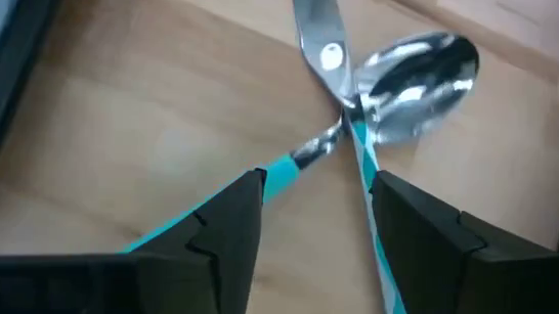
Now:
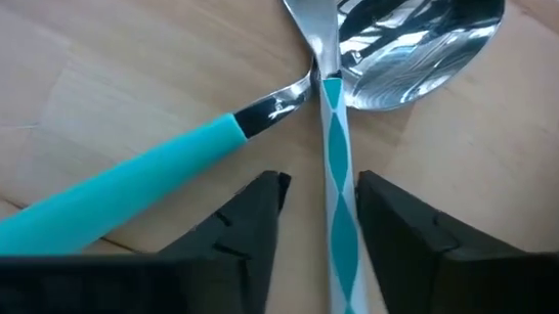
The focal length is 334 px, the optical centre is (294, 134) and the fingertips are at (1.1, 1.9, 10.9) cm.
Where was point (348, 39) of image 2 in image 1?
[366, 93]
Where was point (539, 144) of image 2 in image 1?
[526, 157]
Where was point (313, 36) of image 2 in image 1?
[341, 94]
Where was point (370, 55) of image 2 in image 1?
[384, 105]
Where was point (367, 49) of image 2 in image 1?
[381, 101]
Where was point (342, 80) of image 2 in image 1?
[366, 123]
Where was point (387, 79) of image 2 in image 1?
[399, 121]
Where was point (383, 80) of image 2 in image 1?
[396, 122]
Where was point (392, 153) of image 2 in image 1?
[410, 174]
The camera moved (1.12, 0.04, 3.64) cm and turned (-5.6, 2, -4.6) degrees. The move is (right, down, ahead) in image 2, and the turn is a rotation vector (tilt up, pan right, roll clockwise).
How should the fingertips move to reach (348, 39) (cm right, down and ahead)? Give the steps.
Match in image 1: (366, 93)
Lens distortion: small
With the camera's turn undone = (366, 93) rotated by (5.6, -2, 4.6) degrees = (359, 65)
Parallax in y = 65 - 39 = 26 px
Pixels from centre = 65 - 134 = -69 px
Depth = (focal length × move down - pixels from centre × move ahead) / parallax = (334 × 0.04 - (-69) × 3.64) / 26 = (13.36 - (-251.16)) / 26 = 264.52 / 26 = 10.2 cm
Right of the camera = (x - centre x) × depth / focal length = (348 - 294) × 10.2 / 334 = 1.6 cm
Down from the camera = (y - centre y) × depth / focal length = (39 - 134) × 10.2 / 334 = -2.9 cm
From the fingertips = (right, down, depth) - fingertips = (1.6, -2.9, 10.2) - (1.1, 1.9, 10.9) = (0.5, -4.8, -0.7) cm
Would closing now pinch that exact spot? no
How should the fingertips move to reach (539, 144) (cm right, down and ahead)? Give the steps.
Match in image 1: (526, 157)
Lens distortion: small
With the camera's turn undone = (526, 157) rotated by (5.6, -2, 4.6) degrees = (507, 142)
Parallax in x = 507 - 539 = -32 px
Pixels from centre = 507 - 294 = 213 px
Depth = (focal length × move right - pixels from centre × move ahead) / parallax = (334 × 1.12 - 213 × 3.64) / (-32) = (374.08 - 775.32) / (-32) = -401.24 / (-32) = 12.5 cm
Right of the camera = (x - centre x) × depth / focal length = (539 - 294) × 12.5 / 334 = 9.2 cm
Down from the camera = (y - centre y) × depth / focal length = (144 - 134) × 12.5 / 334 = 0.4 cm
From the fingertips = (right, down, depth) - fingertips = (9.2, 0.4, 12.5) - (1.1, 1.9, 10.9) = (8.1, -1.5, 1.6) cm
Would closing now pinch that exact spot? no
